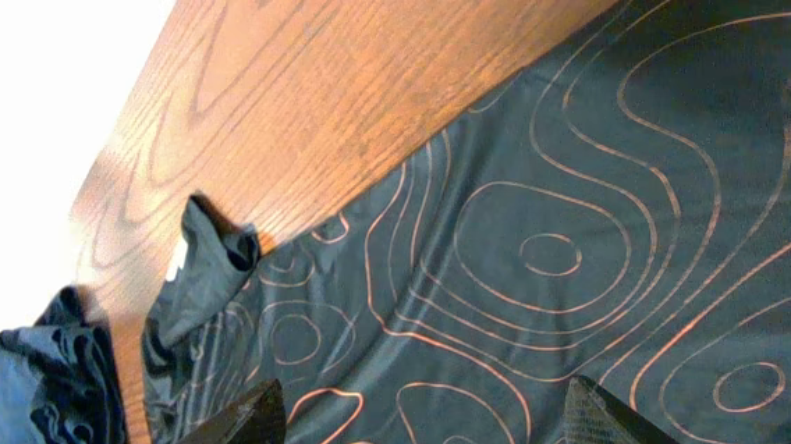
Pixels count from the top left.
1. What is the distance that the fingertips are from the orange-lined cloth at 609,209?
14.2 cm
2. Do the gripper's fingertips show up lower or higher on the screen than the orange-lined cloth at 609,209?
lower
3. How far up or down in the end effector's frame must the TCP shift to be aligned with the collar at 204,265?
10.6 cm down
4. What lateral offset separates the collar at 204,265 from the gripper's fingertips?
19.3 cm to the left
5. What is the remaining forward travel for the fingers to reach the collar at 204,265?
28.0 cm
